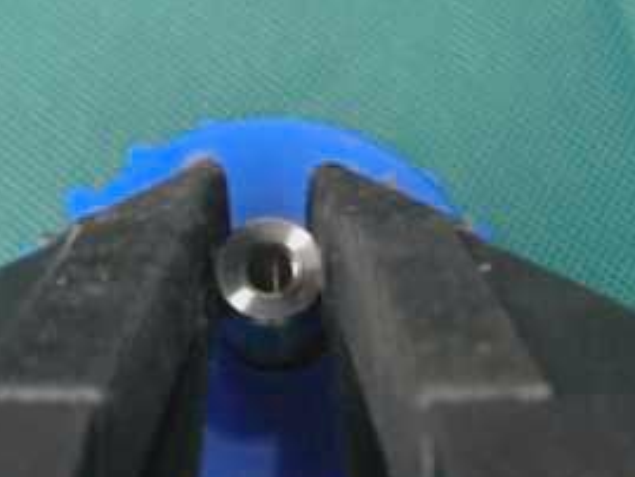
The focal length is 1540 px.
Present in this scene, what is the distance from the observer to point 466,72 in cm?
23.6

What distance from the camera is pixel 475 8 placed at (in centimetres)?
24.2

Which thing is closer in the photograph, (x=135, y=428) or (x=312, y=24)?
(x=135, y=428)

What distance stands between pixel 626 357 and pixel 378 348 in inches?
0.75

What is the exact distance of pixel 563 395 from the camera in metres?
0.091

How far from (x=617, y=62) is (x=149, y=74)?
7.3 centimetres

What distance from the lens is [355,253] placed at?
123 mm

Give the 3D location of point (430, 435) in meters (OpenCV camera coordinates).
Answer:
(0.007, 0.011, 0.091)

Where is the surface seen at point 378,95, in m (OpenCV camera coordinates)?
(0.009, -0.022, 0.233)

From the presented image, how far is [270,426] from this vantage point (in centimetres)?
15.4

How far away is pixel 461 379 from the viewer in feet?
0.308

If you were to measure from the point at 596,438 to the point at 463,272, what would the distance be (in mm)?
32

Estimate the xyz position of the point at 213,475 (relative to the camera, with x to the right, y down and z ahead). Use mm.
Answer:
(-10, 24, 154)

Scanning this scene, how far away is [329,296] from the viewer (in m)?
0.139

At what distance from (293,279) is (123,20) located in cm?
10.4

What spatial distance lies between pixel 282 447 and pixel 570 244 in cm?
8.4

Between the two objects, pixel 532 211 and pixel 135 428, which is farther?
pixel 532 211

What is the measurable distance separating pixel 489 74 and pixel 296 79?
1.18 inches

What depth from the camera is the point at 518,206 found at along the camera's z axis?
0.227 meters

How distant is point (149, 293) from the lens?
11.0 cm
